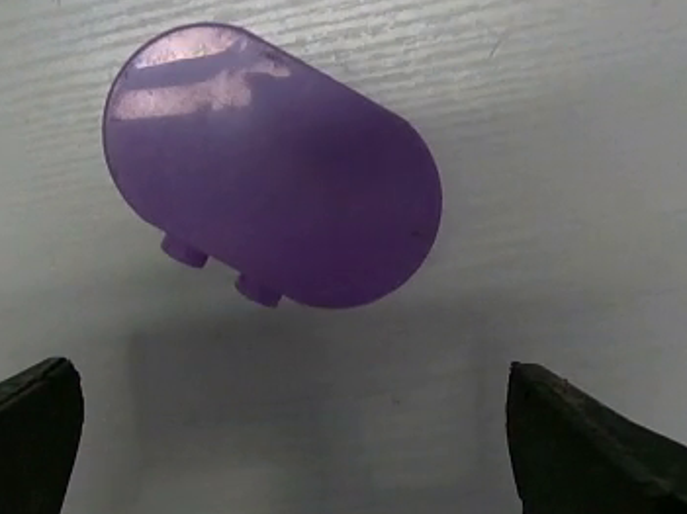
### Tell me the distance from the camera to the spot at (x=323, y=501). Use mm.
around 182 mm

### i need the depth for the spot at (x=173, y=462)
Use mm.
around 180 mm

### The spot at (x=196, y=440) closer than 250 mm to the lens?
yes

